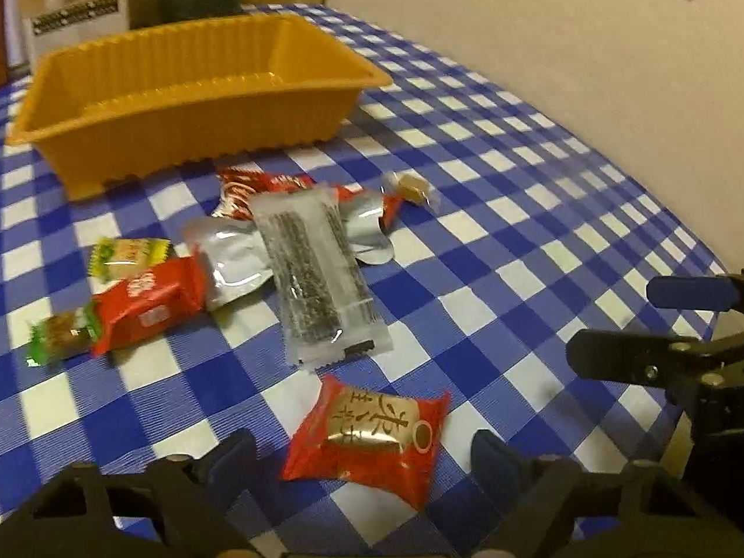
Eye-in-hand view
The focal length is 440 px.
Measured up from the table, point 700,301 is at 6.8 centimeters.
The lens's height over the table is 17.4 centimeters.
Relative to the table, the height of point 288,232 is 3.9 centimeters.
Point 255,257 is 1.7 centimeters above the table.
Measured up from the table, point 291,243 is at 3.7 centimeters.
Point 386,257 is 0.0 centimeters above the table.
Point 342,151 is 0.0 centimeters above the table.
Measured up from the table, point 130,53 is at 4.5 centimeters.
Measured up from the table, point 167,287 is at 2.7 centimeters.
